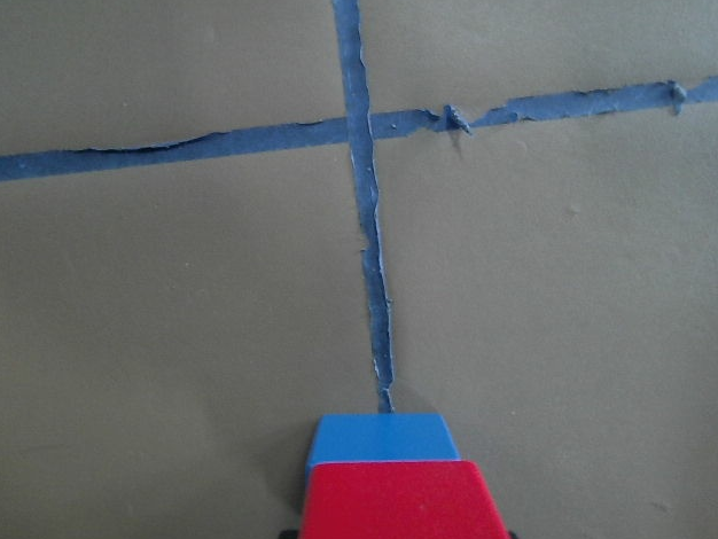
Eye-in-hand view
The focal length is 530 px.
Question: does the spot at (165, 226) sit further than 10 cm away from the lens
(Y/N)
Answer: Y

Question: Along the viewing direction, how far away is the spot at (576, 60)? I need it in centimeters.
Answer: 20.9 cm

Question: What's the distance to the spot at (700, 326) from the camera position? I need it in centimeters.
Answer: 21.3 cm

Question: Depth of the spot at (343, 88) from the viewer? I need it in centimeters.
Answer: 21.0 cm

